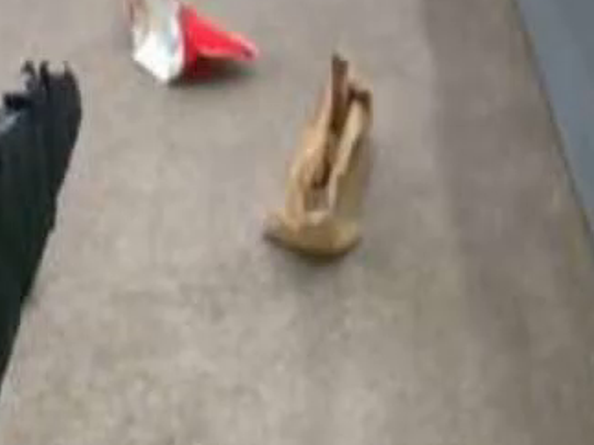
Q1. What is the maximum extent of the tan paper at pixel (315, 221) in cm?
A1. 15.0 cm end to end.

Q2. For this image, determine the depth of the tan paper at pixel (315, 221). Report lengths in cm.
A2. Roughly 75.6 cm from the viewpoint.

